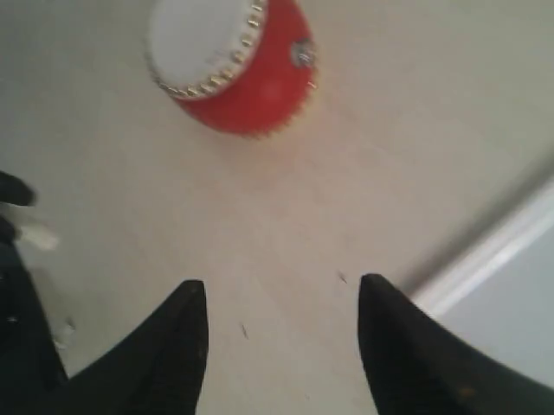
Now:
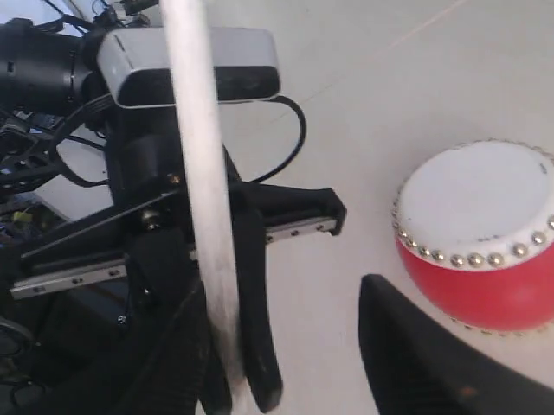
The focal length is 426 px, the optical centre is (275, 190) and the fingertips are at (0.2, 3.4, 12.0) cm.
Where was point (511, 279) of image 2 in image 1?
[259, 73]
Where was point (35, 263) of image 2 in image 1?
out of view
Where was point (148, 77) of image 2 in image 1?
out of view
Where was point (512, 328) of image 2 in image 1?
[282, 120]
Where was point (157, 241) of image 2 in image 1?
out of view
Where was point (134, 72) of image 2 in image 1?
out of view
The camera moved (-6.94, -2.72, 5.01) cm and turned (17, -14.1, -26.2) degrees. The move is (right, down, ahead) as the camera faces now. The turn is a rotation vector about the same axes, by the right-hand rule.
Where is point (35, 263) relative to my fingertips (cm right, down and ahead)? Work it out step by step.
Match in image 1: out of view, so can't triangulate
Estimated depth ≈ 17.5 cm
Right of the camera = (x - centre x) × depth / focal length = (35 - 275) × 17.5 / 426 = -9.9 cm
Down from the camera = (y - centre y) × depth / focal length = (263 - 190) × 17.5 / 426 = 3.0 cm
Offset = (right, down, depth) - fingertips = (-9.9, 3.0, 17.5) - (0.2, 3.4, 12.0) = (-10.1, -0.4, 5.5) cm
Between the fingers? no
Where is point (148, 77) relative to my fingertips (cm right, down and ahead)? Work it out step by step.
Match in image 1: out of view, so can't triangulate
Estimated depth ≈ 17.6 cm
Right of the camera = (x - centre x) × depth / focal length = (148 - 275) × 17.6 / 426 = -5.2 cm
Down from the camera = (y - centre y) × depth / focal length = (77 - 190) × 17.6 / 426 = -4.7 cm
Offset = (right, down, depth) - fingertips = (-5.2, -4.7, 17.6) - (0.2, 3.4, 12.0) = (-5.4, -8.1, 5.6) cm
Between the fingers? no
